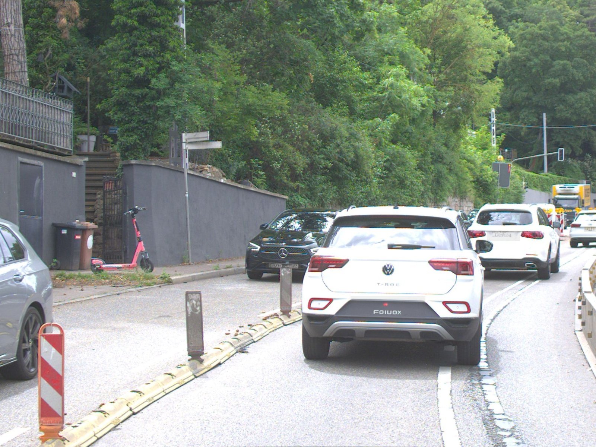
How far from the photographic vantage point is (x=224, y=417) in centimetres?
951

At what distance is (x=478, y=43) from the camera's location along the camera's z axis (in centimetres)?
7287

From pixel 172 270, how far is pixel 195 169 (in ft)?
22.8

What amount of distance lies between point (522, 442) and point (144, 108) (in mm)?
20989

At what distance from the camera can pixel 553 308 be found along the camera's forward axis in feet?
66.6

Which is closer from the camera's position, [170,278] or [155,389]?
[155,389]

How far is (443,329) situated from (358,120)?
3095cm

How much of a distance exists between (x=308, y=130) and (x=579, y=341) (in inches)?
959

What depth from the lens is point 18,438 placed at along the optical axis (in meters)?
8.40

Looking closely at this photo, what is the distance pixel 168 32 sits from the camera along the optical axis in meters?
28.7

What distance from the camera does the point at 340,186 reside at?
4083cm

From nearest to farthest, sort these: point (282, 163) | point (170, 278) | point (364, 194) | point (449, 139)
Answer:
point (170, 278) < point (282, 163) < point (364, 194) < point (449, 139)

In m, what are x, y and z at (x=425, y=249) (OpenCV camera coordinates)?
(1.18, 0.24, 11.79)

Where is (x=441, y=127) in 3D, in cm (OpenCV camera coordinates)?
(714, -474, 6316)

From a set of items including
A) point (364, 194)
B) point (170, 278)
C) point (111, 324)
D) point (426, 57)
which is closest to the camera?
point (111, 324)

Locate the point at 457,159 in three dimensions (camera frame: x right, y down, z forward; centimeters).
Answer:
(807, -320, 6424)

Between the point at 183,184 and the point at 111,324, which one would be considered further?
the point at 183,184

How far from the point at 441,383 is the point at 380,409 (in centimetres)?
168

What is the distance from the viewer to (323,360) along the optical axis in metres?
12.2

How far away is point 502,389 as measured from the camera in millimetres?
11189

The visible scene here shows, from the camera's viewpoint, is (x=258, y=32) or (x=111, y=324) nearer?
(x=111, y=324)

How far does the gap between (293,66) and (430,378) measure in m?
31.9

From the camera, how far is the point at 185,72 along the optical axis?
2867cm
